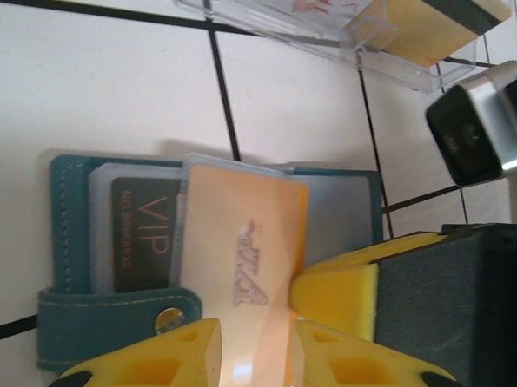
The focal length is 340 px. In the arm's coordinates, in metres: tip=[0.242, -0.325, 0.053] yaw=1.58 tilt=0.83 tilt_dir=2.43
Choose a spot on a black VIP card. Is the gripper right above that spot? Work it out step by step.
Black VIP card: pixel (144, 234)
Going straight down, the gripper lands at: (203, 318)
Gap right in the picture ≈ -0.021 m
Gap up in the picture ≈ 0.029 m
Picture right, in the arm's axes = (cos(yaw), sin(yaw)) = (cos(1.58), sin(1.58)) = (-0.009, 1.000)
Picture up, in the arm's axes = (-sin(yaw), cos(yaw)) = (-1.000, -0.009)
Move = gap right * picture right + gap up * picture up = -0.021 * (-0.009, 1.000) + 0.029 * (-1.000, -0.009) = (-0.029, -0.021) m
New position = tip + move = (0.242, -0.325) + (-0.029, -0.021) = (0.213, -0.346) m
Distance to move = sqrt((-0.029)^2 + (-0.021)^2) = 0.036 m
Lined up (within 0.02 m)? 0.036 >= 0.02, so no
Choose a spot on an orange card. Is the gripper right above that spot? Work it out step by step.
Orange card: pixel (244, 252)
Going straight down, the gripper lands at: (203, 318)
Gap right in the picture ≈ 0.017 m
Gap up in the picture ≈ 0.023 m
Picture right, in the arm's axes = (cos(yaw), sin(yaw)) = (cos(1.58), sin(1.58)) = (-0.009, 1.000)
Picture up, in the arm's axes = (-sin(yaw), cos(yaw)) = (-1.000, -0.009)
Move = gap right * picture right + gap up * picture up = 0.017 * (-0.009, 1.000) + 0.023 * (-1.000, -0.009) = (-0.023, 0.017) m
New position = tip + move = (0.242, -0.325) + (-0.023, 0.017) = (0.219, -0.308) m
Distance to move = sqrt((-0.023)^2 + 0.017^2) = 0.029 m
Lined up (within 0.02 m)? 0.029 >= 0.02, so no
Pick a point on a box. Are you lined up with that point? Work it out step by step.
Box: pixel (322, 26)
Going straight down, the gripper lands at: (203, 318)
Gap right in the picture ≈ 0.073 m
Gap up in the picture ≈ 0.145 m
Picture right, in the arm's axes = (cos(yaw), sin(yaw)) = (cos(1.58), sin(1.58)) = (-0.009, 1.000)
Picture up, in the arm's axes = (-sin(yaw), cos(yaw)) = (-1.000, -0.009)
Move = gap right * picture right + gap up * picture up = 0.073 * (-0.009, 1.000) + 0.145 * (-1.000, -0.009) = (-0.146, 0.072) m
New position = tip + move = (0.242, -0.325) + (-0.146, 0.072) = (0.096, -0.253) m
Distance to move = sqrt((-0.146)^2 + 0.072^2) = 0.163 m
Lined up (within 0.02 m)? 0.163 >= 0.02, so no
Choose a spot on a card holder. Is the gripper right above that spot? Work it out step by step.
Card holder: pixel (70, 226)
Going straight down, the gripper lands at: (203, 318)
Gap right in the picture ≈ -0.043 m
Gap up in the picture ≈ 0.030 m
Picture right, in the arm's axes = (cos(yaw), sin(yaw)) = (cos(1.58), sin(1.58)) = (-0.009, 1.000)
Picture up, in the arm's axes = (-sin(yaw), cos(yaw)) = (-1.000, -0.009)
Move = gap right * picture right + gap up * picture up = -0.043 * (-0.009, 1.000) + 0.030 * (-1.000, -0.009) = (-0.030, -0.043) m
New position = tip + move = (0.242, -0.325) + (-0.030, -0.043) = (0.212, -0.368) m
Distance to move = sqrt((-0.030)^2 + (-0.043)^2) = 0.052 m
Lined up (within 0.02 m)? 0.052 >= 0.02, so no
